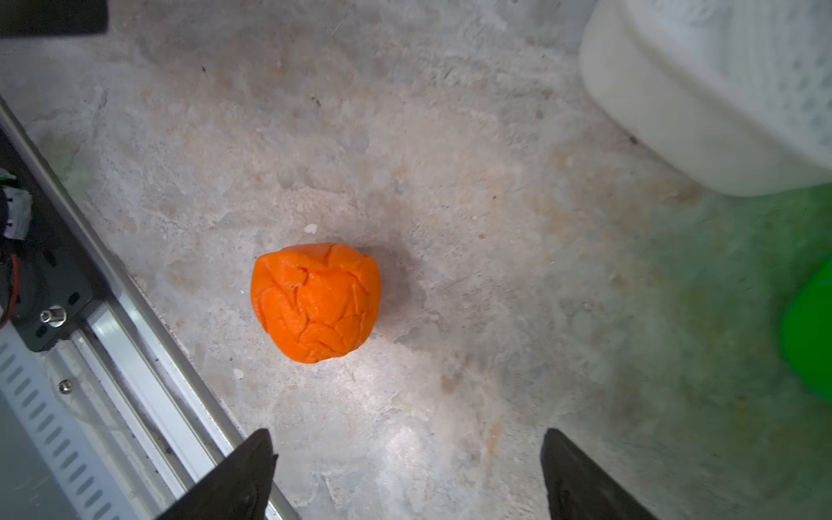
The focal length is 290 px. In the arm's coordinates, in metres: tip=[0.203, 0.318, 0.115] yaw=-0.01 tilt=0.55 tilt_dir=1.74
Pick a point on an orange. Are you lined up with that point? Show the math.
Orange: at (317, 302)
Where the gripper would land: (422, 367)
Offset right in the picture ≈ -0.051 m
Offset up in the picture ≈ 0.041 m
Picture right, in the arm's axes = (cos(yaw), sin(yaw)) = (cos(-0.01), sin(-0.01)) = (1.000, -0.010)
Picture up, in the arm's axes = (-sin(yaw), cos(yaw)) = (0.010, 1.000)
Move = offset right × picture right + offset up × picture up = -0.051 × (1.000, -0.010) + 0.041 × (0.010, 1.000) = (-0.051, 0.042) m
Target = tip + move = (0.203, 0.318) + (-0.051, 0.042) = (0.152, 0.360) m
Distance to move = √((-0.051)² + 0.042²) = 0.066 m
Lined up (within 0.02 m)? 0.066 ≥ 0.02, so no
